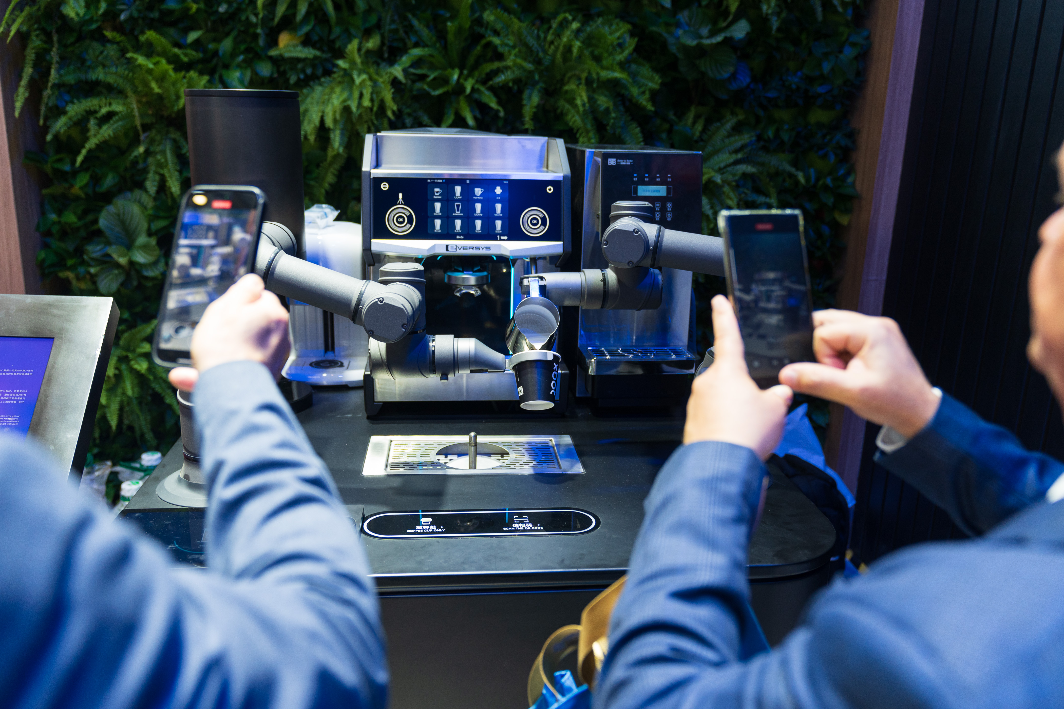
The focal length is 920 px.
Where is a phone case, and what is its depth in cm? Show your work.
Pixel: (174, 244)
Opposite edges: (151, 357), (238, 185)
Size in the image = √((238 − 151)² + (357 − 185)²) = 193 px
Actual size ≈ 15.7 cm
Depth = focal length × actual size ÷ size in the image = 920 × 15.7 ÷ 193 = 74.8 cm
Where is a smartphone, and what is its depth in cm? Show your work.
Pixel: (204, 261)
Opposite edges: (160, 363), (238, 185)
Size in the image = √((238 − 160)² + (363 − 185)²) = 194 px
Actual size ≈ 15.4 cm
Depth = focal length × actual size ÷ size in the image = 920 × 15.4 ÷ 194 = 73.0 cm
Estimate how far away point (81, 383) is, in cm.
82.5
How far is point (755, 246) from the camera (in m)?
0.69
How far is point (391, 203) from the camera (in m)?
1.05
